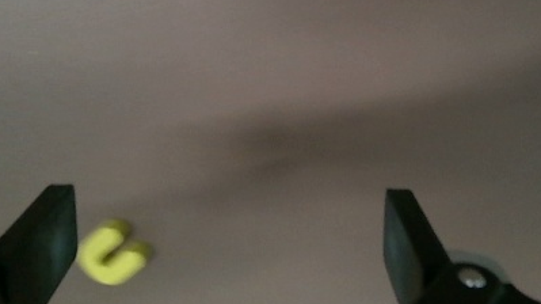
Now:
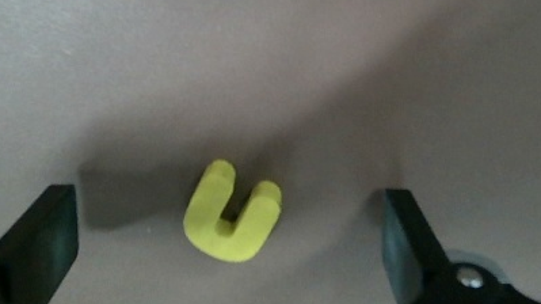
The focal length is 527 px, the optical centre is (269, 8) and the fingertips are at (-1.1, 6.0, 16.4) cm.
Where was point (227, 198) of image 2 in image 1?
[109, 244]
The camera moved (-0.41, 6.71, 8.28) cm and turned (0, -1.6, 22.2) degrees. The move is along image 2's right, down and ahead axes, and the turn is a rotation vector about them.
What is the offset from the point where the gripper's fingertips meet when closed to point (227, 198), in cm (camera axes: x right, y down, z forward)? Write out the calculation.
Same point in image 1: (109, 244)
Lens distortion: small
With the camera's turn undone = (109, 244) rotated by (0, 1.6, -22.2) degrees = (225, 283)
Parallax in y = 283 - 198 = 85 px
Pixels from centre = 283 - 8 = 275 px
Depth = (focal length * move down - pixels from centre * move ahead) / parallax = (527 * 6.71 - 275 * 8.28) / 85 = (3536.17 - 2277) / 85 = 1259.17 / 85 = 14.8 cm
Right of the camera = (x - centre x) * depth / focal length = (227 - 269) * 14.8 / 527 = -1.2 cm
Down from the camera = (y - centre y) * depth / focal length = (198 - 8) * 14.8 / 527 = 5.3 cm
Offset = (right, down, depth) - fingertips = (-1.2, 5.3, 14.8) - (-1.1, 6.0, 16.4) = (-0.1, -0.7, -1.6) cm
If I closed now, would that point be between the fingertips? yes
